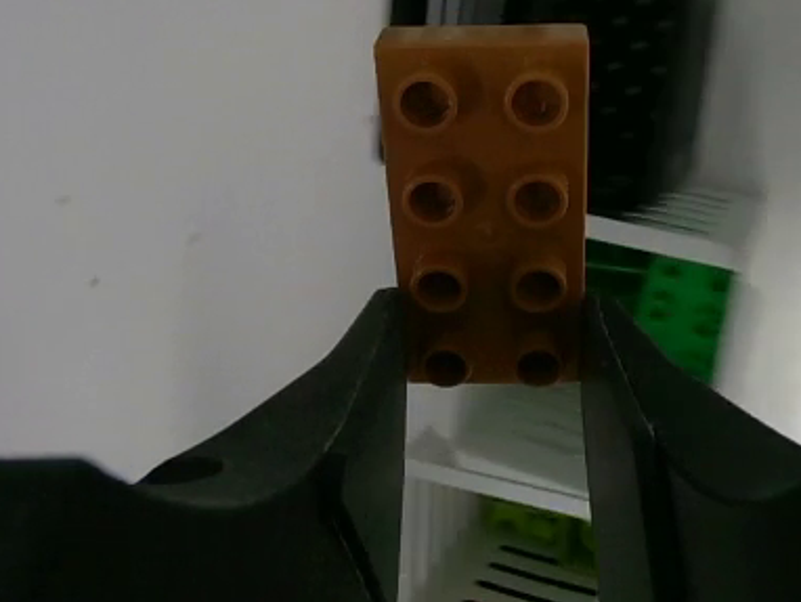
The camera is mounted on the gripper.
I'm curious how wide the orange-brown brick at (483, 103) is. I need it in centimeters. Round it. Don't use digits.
three centimetres
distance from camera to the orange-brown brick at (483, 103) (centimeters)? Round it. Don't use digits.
twelve centimetres
